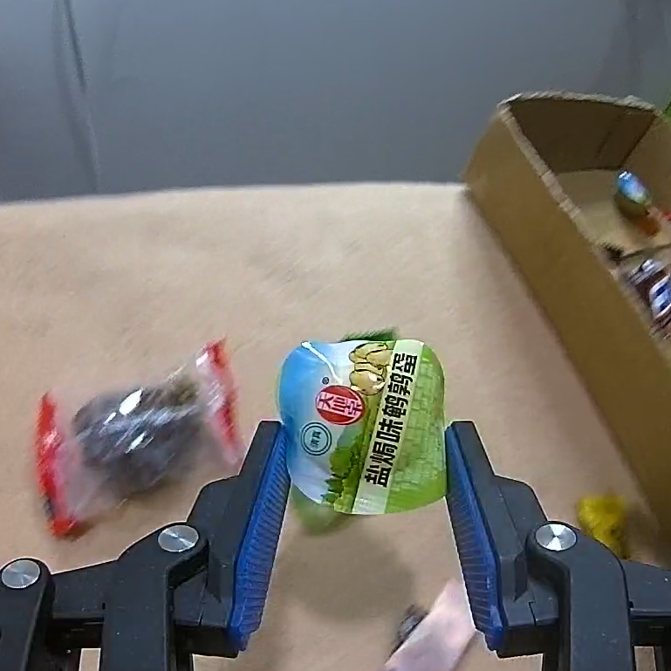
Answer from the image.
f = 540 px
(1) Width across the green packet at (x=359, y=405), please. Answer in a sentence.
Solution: The green packet at (x=359, y=405) measures 34 mm across.
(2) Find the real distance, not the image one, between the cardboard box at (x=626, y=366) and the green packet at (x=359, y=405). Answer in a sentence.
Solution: The direct distance between the cardboard box at (x=626, y=366) and the green packet at (x=359, y=405) works out to 163 mm.
